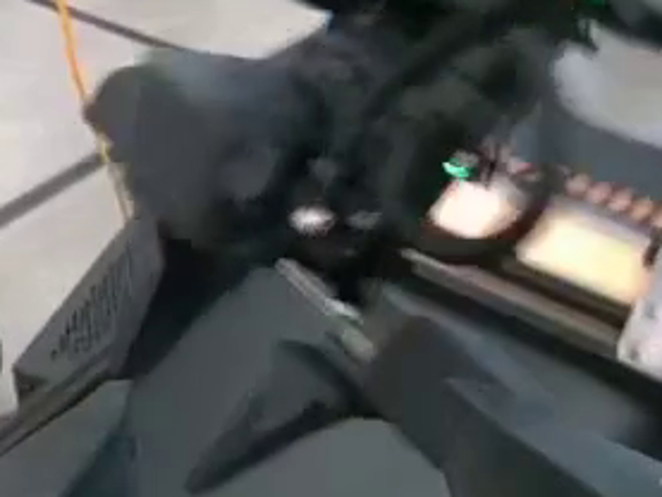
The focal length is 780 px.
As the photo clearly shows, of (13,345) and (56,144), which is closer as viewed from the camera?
(13,345)

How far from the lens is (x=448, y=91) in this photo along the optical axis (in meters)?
0.219

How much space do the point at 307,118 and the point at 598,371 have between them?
1.557 feet

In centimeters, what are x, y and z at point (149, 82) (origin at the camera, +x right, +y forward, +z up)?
(-4.6, 19.4, 4.2)

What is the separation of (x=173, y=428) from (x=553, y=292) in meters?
0.328

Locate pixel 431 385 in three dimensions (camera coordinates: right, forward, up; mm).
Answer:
(25, 207, -36)

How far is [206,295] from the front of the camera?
1.998 ft

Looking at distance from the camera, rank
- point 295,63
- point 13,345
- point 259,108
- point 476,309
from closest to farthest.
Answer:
point 259,108, point 295,63, point 476,309, point 13,345

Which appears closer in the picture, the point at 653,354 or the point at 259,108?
the point at 259,108

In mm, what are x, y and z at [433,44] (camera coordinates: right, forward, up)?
(27, 218, 55)

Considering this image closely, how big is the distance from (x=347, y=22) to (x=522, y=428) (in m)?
0.168

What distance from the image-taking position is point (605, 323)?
63.5cm

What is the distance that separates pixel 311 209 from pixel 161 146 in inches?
1.68

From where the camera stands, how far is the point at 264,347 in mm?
577

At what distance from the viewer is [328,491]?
482 mm

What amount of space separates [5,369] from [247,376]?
4.029ft

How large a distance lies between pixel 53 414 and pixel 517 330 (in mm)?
353

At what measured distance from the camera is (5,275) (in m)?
1.839

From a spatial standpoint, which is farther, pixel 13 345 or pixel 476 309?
pixel 13 345

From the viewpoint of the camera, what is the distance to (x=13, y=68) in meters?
2.714

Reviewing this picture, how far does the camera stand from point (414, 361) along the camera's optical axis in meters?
0.210

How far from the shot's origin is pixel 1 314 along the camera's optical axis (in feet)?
5.688

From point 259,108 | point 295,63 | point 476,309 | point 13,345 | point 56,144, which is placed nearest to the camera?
point 259,108
